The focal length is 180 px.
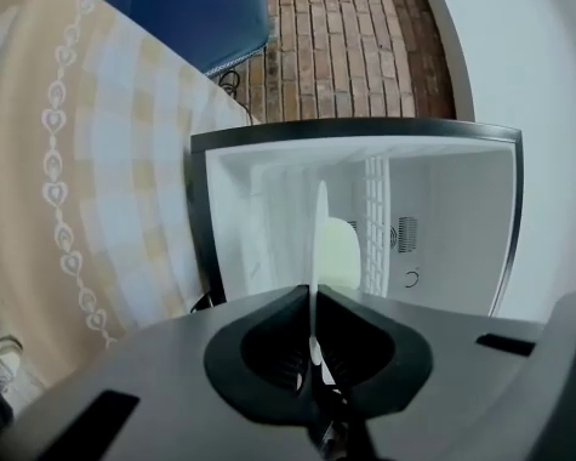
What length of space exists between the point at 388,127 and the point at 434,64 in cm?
65.8

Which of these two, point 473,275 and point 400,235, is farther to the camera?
point 400,235

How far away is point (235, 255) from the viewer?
26.6 cm

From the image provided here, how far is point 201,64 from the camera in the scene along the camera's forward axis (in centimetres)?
29.8

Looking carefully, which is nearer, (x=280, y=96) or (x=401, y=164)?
(x=401, y=164)

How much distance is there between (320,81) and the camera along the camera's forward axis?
45.7cm

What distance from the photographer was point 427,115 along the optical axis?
0.432 m

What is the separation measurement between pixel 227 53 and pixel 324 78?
12.43 inches

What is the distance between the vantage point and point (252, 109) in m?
0.517

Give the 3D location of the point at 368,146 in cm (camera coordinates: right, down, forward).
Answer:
(8.5, -8.9, 16.9)

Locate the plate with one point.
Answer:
(320, 232)

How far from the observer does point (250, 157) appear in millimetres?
212

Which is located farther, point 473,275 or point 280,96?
point 280,96

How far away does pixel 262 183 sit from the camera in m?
0.363

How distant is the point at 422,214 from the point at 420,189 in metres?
0.057

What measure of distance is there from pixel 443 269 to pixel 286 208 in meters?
0.379

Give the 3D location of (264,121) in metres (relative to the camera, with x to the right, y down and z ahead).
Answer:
(-0.082, -0.346, 0.524)

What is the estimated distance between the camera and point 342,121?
158 mm
